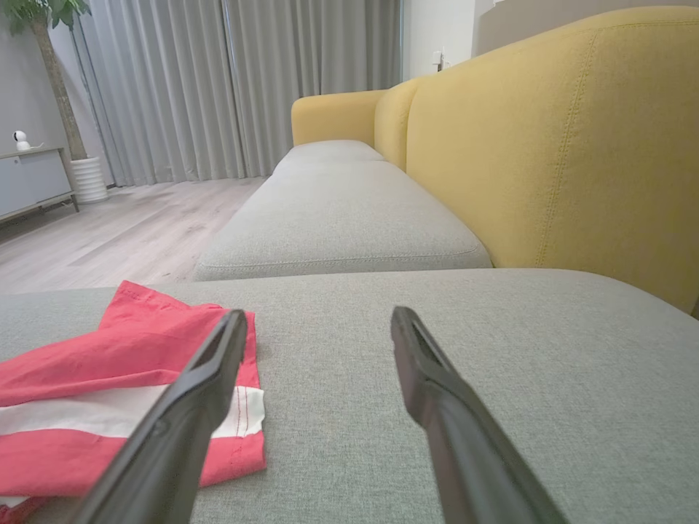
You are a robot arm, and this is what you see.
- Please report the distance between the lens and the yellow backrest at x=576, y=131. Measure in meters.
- 0.524 meters.
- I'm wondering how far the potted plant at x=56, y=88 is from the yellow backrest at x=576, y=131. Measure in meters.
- 3.666 meters.
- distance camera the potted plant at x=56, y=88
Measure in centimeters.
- 271.9 centimeters.
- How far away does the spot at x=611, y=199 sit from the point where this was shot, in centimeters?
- 54.2 centimeters.
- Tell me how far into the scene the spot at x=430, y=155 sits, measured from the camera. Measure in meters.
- 1.166 meters.
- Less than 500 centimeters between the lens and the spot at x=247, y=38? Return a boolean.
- True
